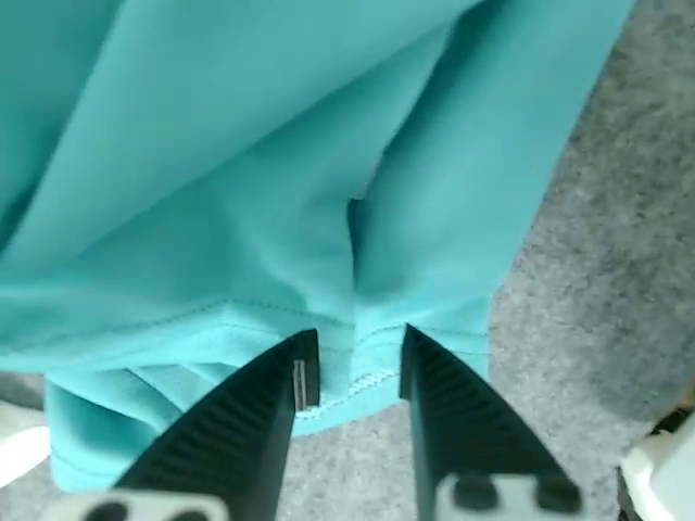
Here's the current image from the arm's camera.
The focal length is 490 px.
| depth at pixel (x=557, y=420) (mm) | 189 |
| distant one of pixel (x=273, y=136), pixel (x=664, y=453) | pixel (x=664, y=453) |
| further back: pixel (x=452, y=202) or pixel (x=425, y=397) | pixel (x=452, y=202) |
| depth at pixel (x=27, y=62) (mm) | 111 |
